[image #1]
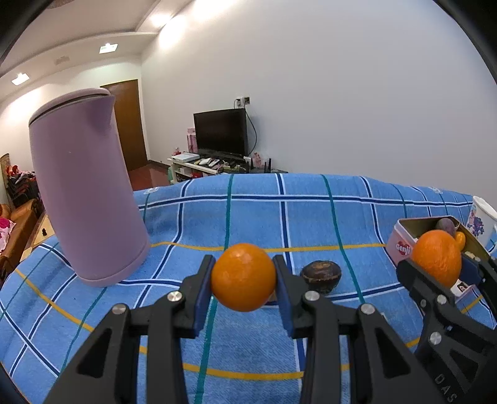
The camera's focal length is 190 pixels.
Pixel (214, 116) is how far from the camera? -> The z-distance from the camera to pixel (214, 116) is 1.68 metres.
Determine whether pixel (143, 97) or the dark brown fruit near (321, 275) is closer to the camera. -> The nearer to the camera, of pixel (143, 97) and the dark brown fruit near (321, 275), is the dark brown fruit near (321, 275).
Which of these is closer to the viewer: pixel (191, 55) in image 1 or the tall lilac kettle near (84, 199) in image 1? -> Between pixel (191, 55) in image 1 and the tall lilac kettle near (84, 199) in image 1, the one more in the foreground is the tall lilac kettle near (84, 199) in image 1.
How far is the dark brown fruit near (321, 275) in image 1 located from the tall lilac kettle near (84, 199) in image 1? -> The vector from the dark brown fruit near (321, 275) in image 1 to the tall lilac kettle near (84, 199) in image 1 has a length of 0.25 metres.
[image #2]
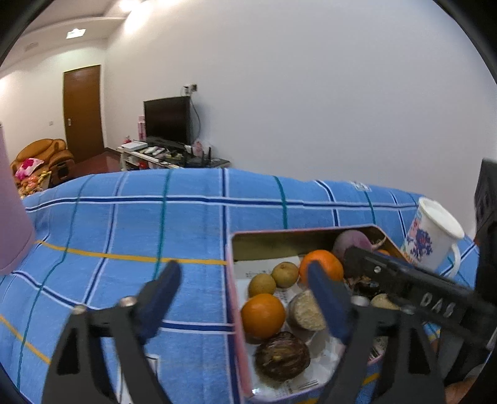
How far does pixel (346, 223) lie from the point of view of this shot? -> The camera depth at pixel (346, 223) is 0.24 metres.
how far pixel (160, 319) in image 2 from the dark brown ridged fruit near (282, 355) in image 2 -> The vector from pixel (160, 319) in image 2 to the dark brown ridged fruit near (282, 355) in image 2 has a length of 0.09 metres.
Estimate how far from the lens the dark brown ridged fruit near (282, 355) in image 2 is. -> Looking through the camera, the dark brown ridged fruit near (282, 355) in image 2 is about 0.10 metres away.
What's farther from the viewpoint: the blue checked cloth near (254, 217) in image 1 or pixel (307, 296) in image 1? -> Of the two, the blue checked cloth near (254, 217) in image 1 and pixel (307, 296) in image 1, the farther is the blue checked cloth near (254, 217) in image 1.
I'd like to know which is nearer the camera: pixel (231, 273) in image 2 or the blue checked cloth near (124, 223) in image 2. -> When pixel (231, 273) in image 2 and the blue checked cloth near (124, 223) in image 2 are compared by distance to the camera, the closer is pixel (231, 273) in image 2.
